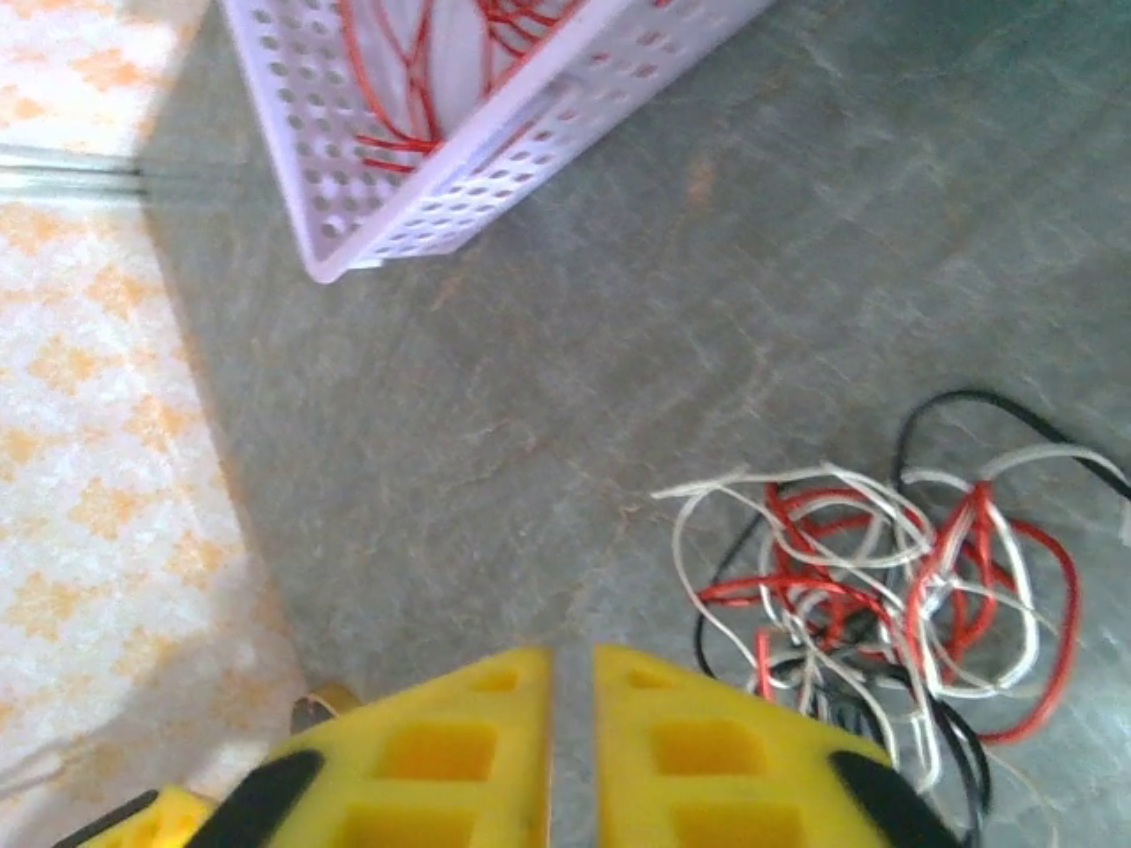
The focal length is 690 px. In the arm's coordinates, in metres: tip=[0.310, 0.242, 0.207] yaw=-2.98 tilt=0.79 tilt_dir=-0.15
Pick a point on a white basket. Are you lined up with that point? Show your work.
White basket: at (516, 119)
Spot straight below the gripper: (973, 431)
Error right in the picture ≈ -0.132 m
Error up in the picture ≈ 0.102 m
Picture right, in the arm's axes = (cos(yaw), sin(yaw)) = (cos(-2.98), sin(-2.98)) = (-0.987, -0.161)
Picture up, in the arm's axes = (-sin(yaw), cos(yaw)) = (0.161, -0.987)
Move = error right * picture right + error up * picture up = -0.132 * (-0.987, -0.161) + 0.102 * (0.161, -0.987) = (0.147, -0.079) m
Target = tip + move = (0.310, 0.242) + (0.147, -0.079) = (0.457, 0.163) m
Distance to move = sqrt(0.147^2 + (-0.079)^2) = 0.167 m
Lined up (within 0.02 m)? 0.167 >= 0.02, so no
